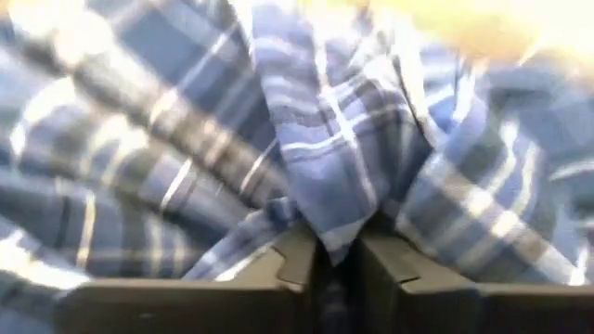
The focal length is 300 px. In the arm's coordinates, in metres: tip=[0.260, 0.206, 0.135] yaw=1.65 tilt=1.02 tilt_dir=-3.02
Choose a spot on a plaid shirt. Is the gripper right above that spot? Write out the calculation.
Plaid shirt: pixel (213, 120)
Going straight down, the gripper lands at: (327, 223)
Gap right in the image ~ -0.040 m
Gap up in the image ~ 0.030 m
Image right, in the arm's axes = (cos(yaw), sin(yaw)) = (cos(1.65), sin(1.65)) = (-0.079, 0.997)
Image up, in the arm's axes = (-sin(yaw), cos(yaw)) = (-0.997, -0.079)
Move = gap right * image right + gap up * image up = -0.040 * (-0.079, 0.997) + 0.030 * (-0.997, -0.079) = (-0.027, -0.042) m
Target = tip + move = (0.260, 0.206) + (-0.027, -0.042) = (0.233, 0.164) m
Distance to move = sqrt((-0.027)**2 + (-0.042)**2) = 0.050 m
Lined up (within 0.02 m)? 0.050 >= 0.02, so no
